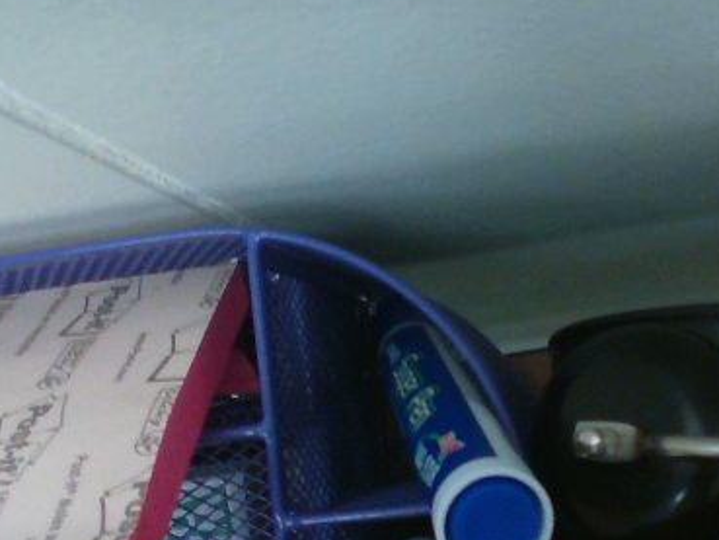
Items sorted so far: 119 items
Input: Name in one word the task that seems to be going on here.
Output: Organizing
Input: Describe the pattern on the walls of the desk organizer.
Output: The organizer's walls have a mesh pattern of small holes.
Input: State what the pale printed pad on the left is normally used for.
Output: Writing short notes
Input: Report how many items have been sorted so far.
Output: So far, 119 items have been sorted.
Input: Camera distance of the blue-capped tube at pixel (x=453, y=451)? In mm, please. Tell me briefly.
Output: Roughly 171 mm from the viewpoint.
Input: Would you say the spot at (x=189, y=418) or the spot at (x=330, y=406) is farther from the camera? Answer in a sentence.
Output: I'd go with the spot at (x=330, y=406).
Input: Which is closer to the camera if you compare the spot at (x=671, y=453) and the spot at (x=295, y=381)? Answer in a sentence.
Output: Pretty sure it's the spot at (x=671, y=453).
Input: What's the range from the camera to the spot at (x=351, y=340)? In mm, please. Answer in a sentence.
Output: It's about 254 mm away.
